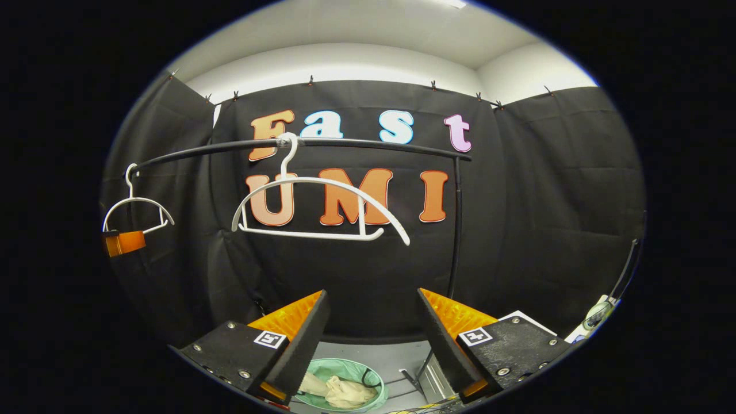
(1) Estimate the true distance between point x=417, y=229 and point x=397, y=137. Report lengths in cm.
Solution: 60.6 cm
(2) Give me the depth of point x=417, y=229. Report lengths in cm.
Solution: 101.7 cm
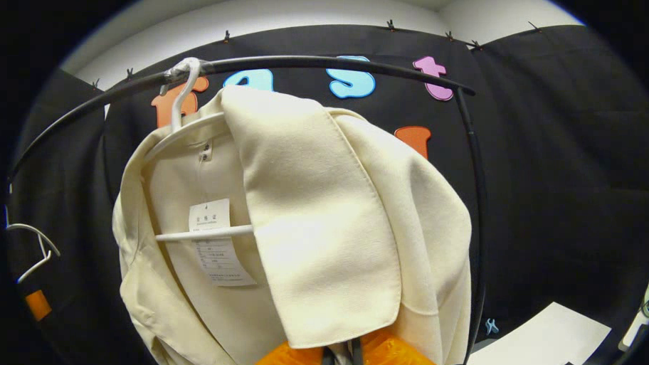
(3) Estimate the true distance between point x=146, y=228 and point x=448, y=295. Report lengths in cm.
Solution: 27.4 cm
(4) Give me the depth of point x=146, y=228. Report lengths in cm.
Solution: 18.1 cm
